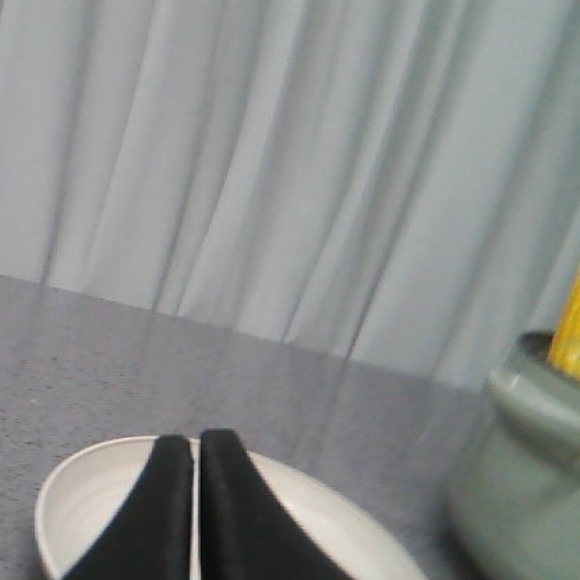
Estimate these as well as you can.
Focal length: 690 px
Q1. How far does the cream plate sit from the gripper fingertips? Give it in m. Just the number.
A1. 0.246

